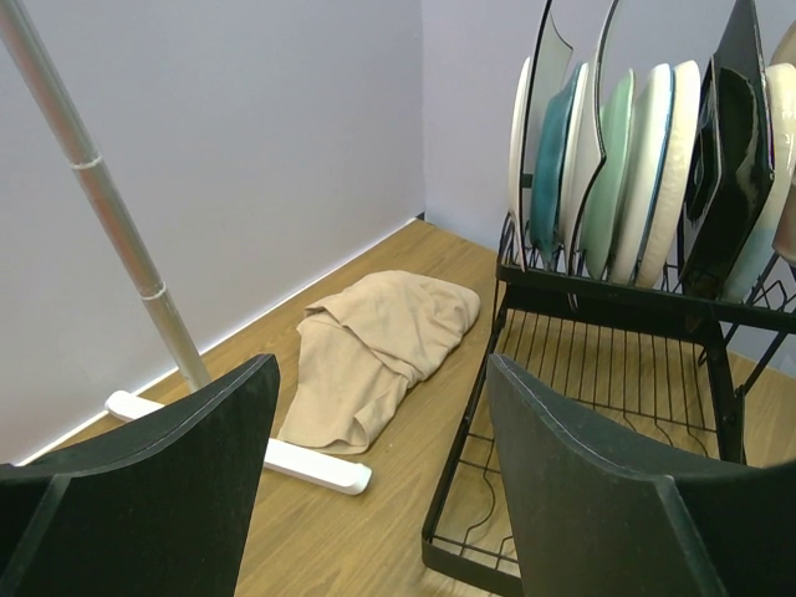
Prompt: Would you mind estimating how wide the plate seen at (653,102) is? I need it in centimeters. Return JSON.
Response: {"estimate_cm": 2.3}

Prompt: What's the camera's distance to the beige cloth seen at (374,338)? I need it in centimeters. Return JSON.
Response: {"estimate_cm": 68.8}

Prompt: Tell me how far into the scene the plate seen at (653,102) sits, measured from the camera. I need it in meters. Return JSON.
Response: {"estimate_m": 0.374}

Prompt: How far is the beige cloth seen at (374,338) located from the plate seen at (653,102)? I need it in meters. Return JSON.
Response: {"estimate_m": 0.441}

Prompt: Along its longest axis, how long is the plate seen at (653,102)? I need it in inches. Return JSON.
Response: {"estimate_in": 7.1}

